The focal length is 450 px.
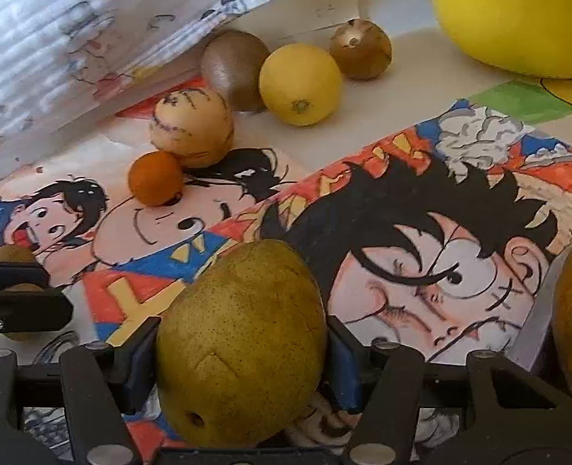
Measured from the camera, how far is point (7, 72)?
0.739 ft

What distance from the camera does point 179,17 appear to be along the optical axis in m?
0.280

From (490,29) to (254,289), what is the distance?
0.262m

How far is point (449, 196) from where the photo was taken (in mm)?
214

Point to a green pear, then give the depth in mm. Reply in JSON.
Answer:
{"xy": [241, 341], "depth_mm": 103}

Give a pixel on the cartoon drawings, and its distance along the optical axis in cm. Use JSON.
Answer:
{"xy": [445, 226], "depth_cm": 20.0}

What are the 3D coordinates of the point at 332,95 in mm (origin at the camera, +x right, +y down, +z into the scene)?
(30, -85, 272)

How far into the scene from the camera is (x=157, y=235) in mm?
234

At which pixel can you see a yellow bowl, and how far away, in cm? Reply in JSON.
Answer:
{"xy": [531, 8], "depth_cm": 22.8}

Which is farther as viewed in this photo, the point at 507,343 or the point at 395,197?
the point at 395,197

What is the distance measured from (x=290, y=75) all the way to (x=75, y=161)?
0.168 meters

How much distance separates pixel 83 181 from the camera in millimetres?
289

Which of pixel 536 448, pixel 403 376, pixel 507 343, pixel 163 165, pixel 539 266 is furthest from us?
pixel 163 165

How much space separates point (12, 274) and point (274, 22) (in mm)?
267

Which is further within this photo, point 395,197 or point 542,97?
point 542,97

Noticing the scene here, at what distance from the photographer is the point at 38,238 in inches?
9.96

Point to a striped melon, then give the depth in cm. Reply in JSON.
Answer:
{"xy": [191, 126], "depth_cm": 24.7}

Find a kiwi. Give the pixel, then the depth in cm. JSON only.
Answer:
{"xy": [233, 67], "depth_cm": 29.8}

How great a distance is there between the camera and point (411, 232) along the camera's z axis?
0.202 meters

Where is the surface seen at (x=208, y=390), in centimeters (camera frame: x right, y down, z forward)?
(-1.8, 3.7, 9.9)

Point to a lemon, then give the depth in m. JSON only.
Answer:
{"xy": [299, 84], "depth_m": 0.264}

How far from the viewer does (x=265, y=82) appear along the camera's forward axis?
0.902 ft

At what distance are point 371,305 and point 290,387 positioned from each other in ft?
0.259
